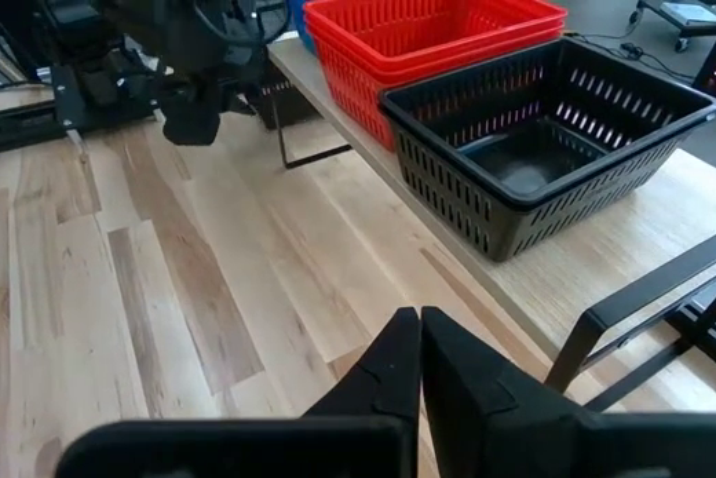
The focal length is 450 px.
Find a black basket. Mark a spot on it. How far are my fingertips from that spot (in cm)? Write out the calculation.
Where the fingertips would meet: pixel (423, 327), depth ≈ 10.9 cm
Black basket: pixel (539, 131), depth ≈ 31.1 cm
Ahead = object depth - fingertip depth = 31.1 - 10.9 = 20.2 cm
Right of the fingertips ≈ 10.0 cm
Down from the fingertips ≈ -10.2 cm
Distance = sqrt(ahead^2 + right^2 + down^2) = sqrt(20.2^2 + 10.0^2 + (-10.2)^2) = 24.7 cm
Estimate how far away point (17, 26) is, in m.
0.83
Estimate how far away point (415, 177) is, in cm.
25.7
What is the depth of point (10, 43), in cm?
82.2
